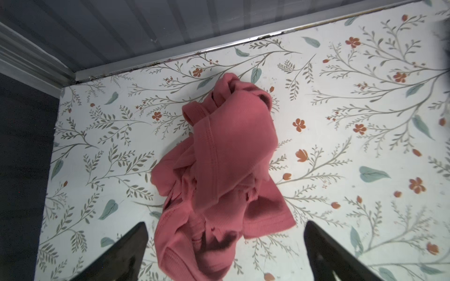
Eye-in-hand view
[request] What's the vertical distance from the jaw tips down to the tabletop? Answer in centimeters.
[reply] about 11.4 centimeters
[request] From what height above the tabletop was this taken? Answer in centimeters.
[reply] about 21.7 centimeters
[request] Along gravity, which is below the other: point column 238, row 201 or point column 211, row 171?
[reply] point column 238, row 201
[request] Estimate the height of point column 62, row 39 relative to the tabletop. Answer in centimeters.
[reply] about 3.7 centimeters
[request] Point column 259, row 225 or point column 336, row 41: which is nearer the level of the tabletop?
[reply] point column 336, row 41
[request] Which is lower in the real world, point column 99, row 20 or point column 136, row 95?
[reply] point column 136, row 95
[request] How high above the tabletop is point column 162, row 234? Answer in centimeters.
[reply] about 3.4 centimeters
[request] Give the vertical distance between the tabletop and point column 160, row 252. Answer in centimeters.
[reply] about 3.4 centimeters
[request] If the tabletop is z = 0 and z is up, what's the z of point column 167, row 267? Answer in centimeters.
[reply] about 2.7 centimeters
